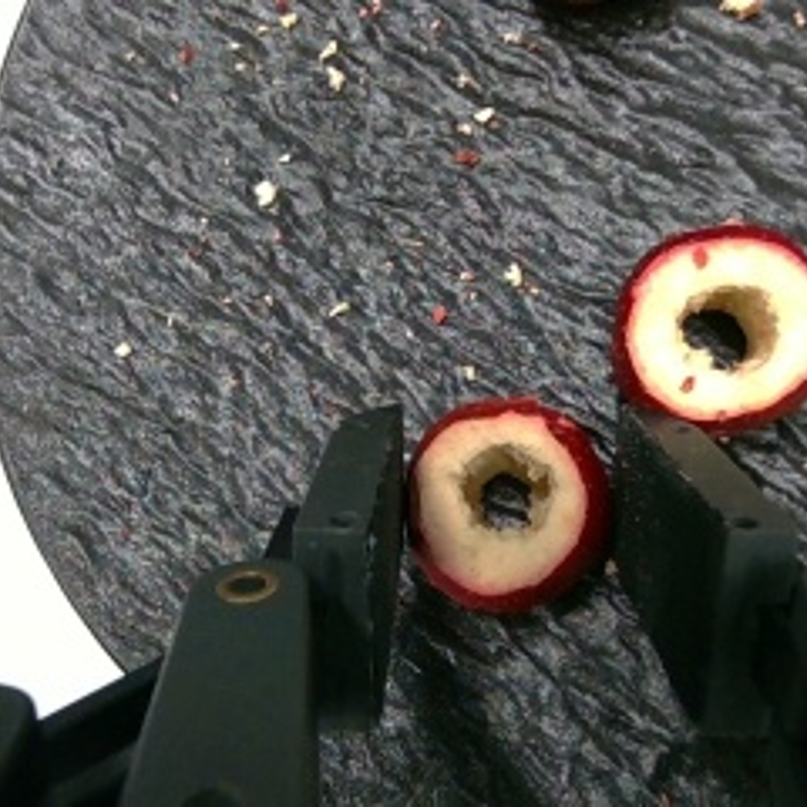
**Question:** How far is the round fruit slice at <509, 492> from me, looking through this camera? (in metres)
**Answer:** 0.10 metres.

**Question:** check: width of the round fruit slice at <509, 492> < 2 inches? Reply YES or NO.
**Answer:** YES.

